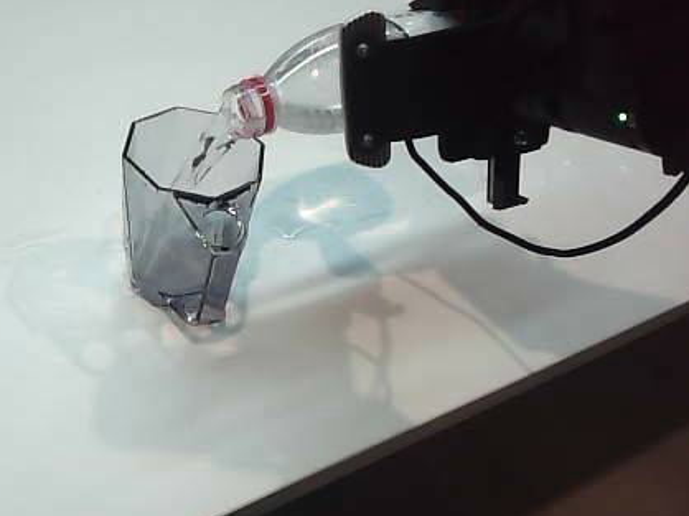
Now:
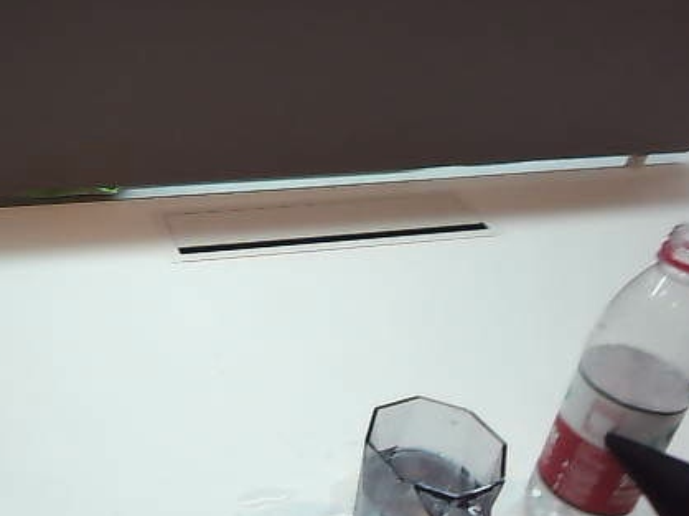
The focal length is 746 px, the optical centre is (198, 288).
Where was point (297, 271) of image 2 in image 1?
[53, 2]
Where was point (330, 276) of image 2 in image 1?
[90, 5]
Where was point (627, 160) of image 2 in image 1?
out of view
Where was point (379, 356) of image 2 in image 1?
[147, 87]
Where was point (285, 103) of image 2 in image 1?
out of view
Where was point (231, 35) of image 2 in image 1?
out of view
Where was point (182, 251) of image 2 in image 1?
out of view
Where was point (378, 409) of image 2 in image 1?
[136, 123]
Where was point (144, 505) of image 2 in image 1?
out of view
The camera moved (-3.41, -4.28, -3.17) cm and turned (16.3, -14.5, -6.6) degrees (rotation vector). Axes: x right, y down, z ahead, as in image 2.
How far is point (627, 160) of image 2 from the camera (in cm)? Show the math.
Same point in image 1: out of view, so can't triangulate
Depth by eye ≈ 107.6 cm
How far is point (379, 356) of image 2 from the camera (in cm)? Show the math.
Same point in image 1: (147, 87)
Lens distortion: small
With the camera's turn undone = (147, 87) rotated by (-16.3, 14.5, 6.6) degrees = (348, 309)
Parallax in y = 309 - 356 = -47 px
Pixels from centre = 309 - 288 = 21 px
Depth = (focal length × move down - pixels from centre × move ahead) / parallax = (746 × (-4.28) - 21 × (-3.17)) / (-47) = (-3192.88 - (-66.57)) / (-47) = -3126.31 / (-47) = 66.5 cm
